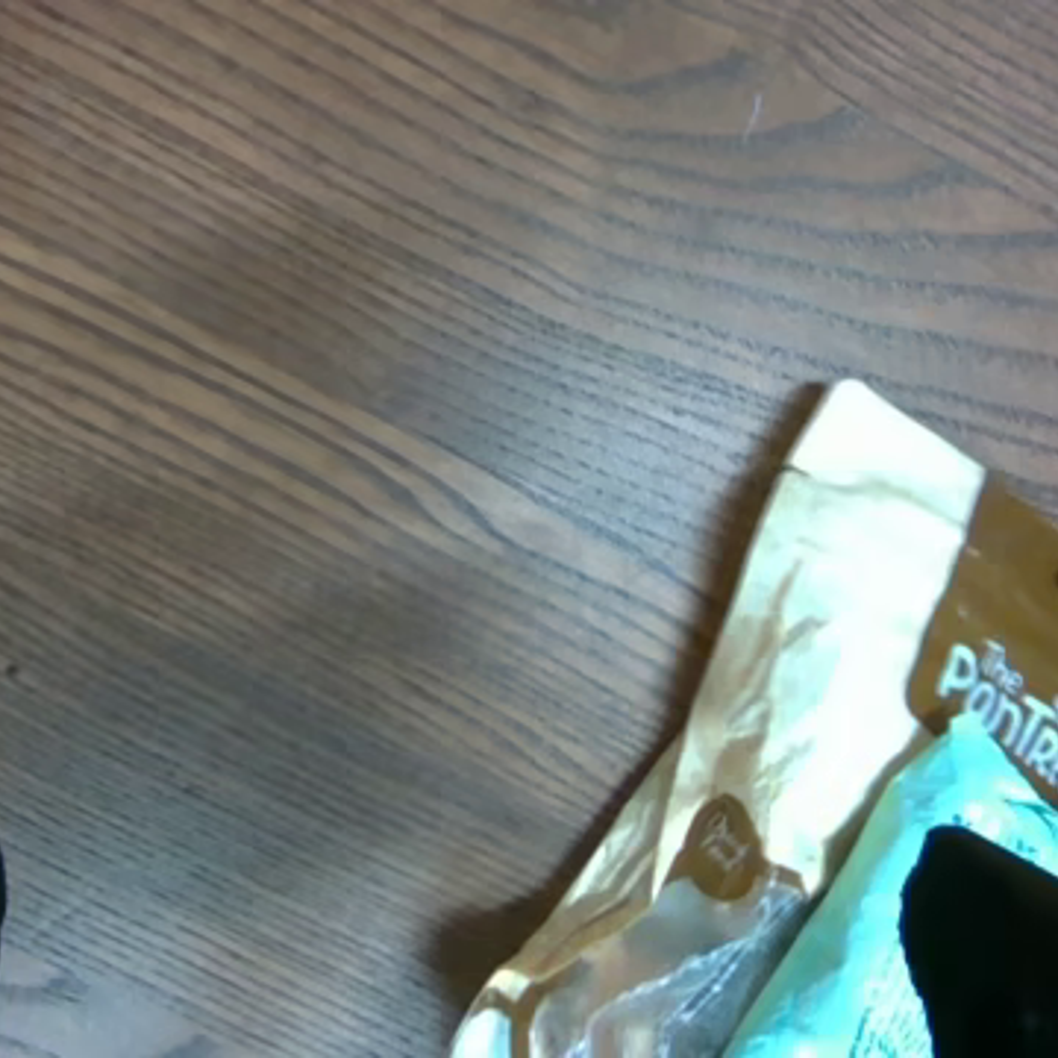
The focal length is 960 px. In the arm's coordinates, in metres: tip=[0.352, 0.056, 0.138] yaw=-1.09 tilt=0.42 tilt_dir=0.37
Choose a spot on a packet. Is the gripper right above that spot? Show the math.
Packet: at (927, 612)
Going straight down, the gripper lands at: (409, 641)
Error right in the image ≈ 0.119 m
Error up in the image ≈ 0.011 m
Image right, in the arm's axes = (cos(yaw), sin(yaw)) = (cos(-1.09), sin(-1.09)) = (0.462, -0.887)
Image up, in the arm's axes = (-sin(yaw), cos(yaw)) = (0.887, 0.462)
Move = error right * image right + error up * image up = 0.119 * (0.462, -0.887) + 0.011 * (0.887, 0.462) = (0.065, -0.100) m
Goal = tip + move = (0.352, 0.056) + (0.065, -0.100) = (0.417, -0.044) m
Length of the move = sqrt(0.065^2 + (-0.100)^2) = 0.119 m
Lined up (within 0.02 m)? 0.119 >= 0.02, so no
